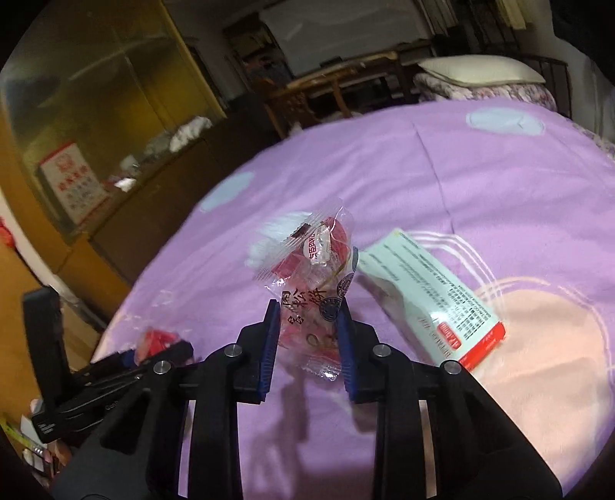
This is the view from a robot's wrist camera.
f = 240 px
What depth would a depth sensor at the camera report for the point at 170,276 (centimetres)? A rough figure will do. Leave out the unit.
32
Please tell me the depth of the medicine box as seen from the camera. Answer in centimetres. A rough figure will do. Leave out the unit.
12
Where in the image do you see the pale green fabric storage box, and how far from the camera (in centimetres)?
Not in this picture.
